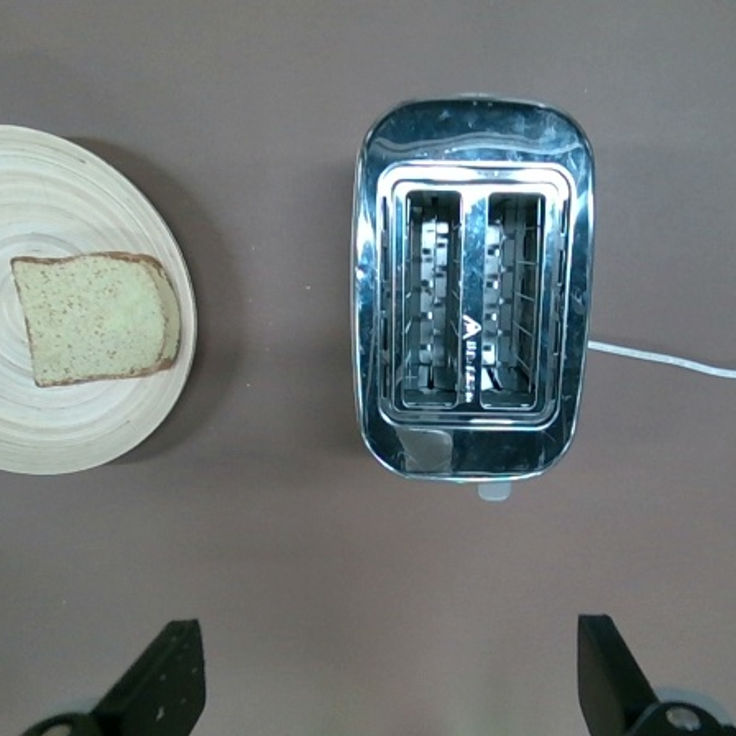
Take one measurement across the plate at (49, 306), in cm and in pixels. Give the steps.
Actual span ≈ 29.9 cm
Edge pixels: (49, 133), (49, 473)
Apparent span = 473 − 133 = 340 px
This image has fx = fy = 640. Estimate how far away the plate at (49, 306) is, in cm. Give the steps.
Depth = focal length × actual span / apparent span = 640 × 29.9 / 340 = 56.3 cm
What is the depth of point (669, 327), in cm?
59.0
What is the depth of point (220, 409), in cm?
61.1
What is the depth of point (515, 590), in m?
0.650
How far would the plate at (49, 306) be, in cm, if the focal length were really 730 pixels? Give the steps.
Depth = focal length × actual span / apparent span = 730 × 29.9 / 340 = 64.2 cm
